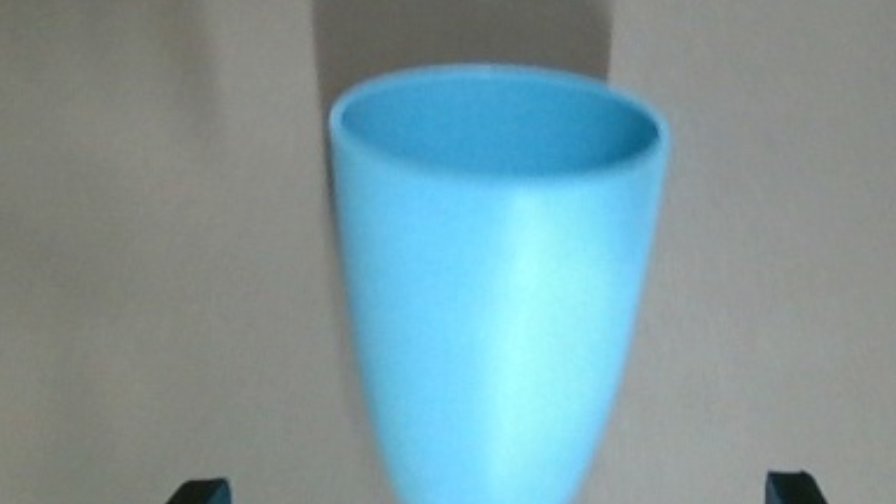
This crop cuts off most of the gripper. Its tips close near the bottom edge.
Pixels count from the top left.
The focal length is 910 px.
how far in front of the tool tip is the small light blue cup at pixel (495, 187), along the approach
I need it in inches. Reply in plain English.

Approx. 1.3 inches.

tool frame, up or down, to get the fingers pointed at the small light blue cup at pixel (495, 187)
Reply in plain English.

Move the gripper up.

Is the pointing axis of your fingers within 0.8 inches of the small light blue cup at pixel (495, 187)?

no

